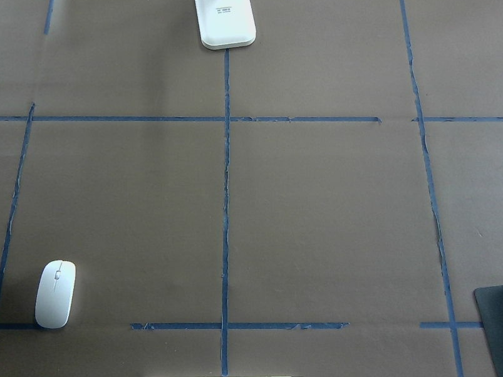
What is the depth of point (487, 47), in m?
0.972
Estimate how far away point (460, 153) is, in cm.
87.6
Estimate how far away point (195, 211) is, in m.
0.828
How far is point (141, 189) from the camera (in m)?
0.851
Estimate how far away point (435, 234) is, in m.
0.819
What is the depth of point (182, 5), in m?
1.000
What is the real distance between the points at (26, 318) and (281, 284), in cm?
45.1
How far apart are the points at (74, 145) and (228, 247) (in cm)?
37.6
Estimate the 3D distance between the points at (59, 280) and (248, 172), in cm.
39.6
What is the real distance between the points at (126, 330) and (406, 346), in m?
0.485
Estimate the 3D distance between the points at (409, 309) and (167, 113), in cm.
59.3
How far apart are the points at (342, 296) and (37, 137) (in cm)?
67.2
